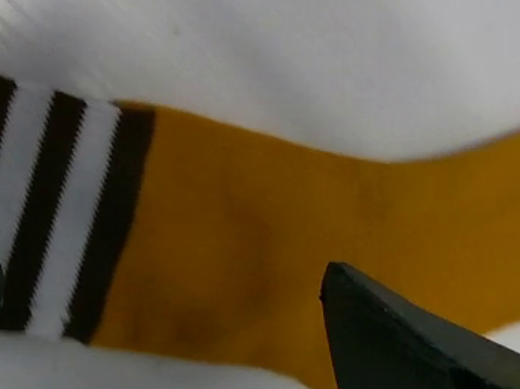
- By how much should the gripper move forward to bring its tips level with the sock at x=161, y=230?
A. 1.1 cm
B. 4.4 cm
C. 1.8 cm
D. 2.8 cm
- D
